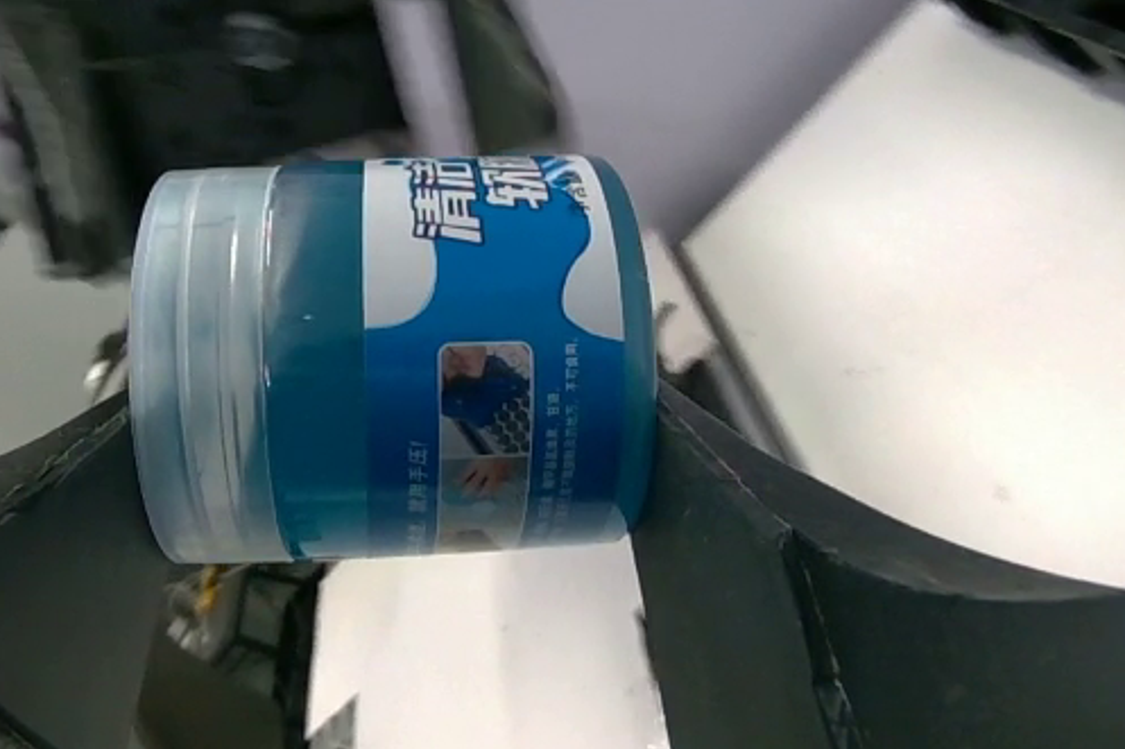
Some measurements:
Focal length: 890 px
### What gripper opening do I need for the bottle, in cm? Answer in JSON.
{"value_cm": 6.8}

